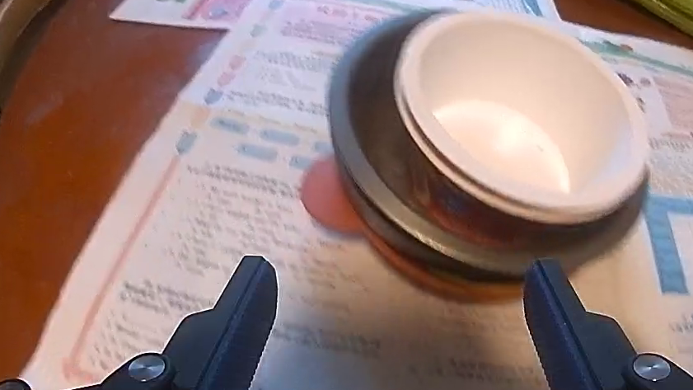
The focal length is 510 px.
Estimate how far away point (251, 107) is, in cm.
29.7
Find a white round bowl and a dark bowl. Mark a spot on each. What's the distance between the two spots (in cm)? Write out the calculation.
White round bowl: pixel (508, 104), depth ≈ 25.0 cm
Dark bowl: pixel (435, 223), depth ≈ 17.4 cm
Difference across the image ≈ 6.1 cm
Depth difference = 25.0 - 17.4 = 7.6 cm
Total distance = √(difference across the image² + depth difference²) = √(6.1² + 7.6²) = 9.7 cm
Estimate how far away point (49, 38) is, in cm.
33.0
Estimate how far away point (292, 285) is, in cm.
21.7
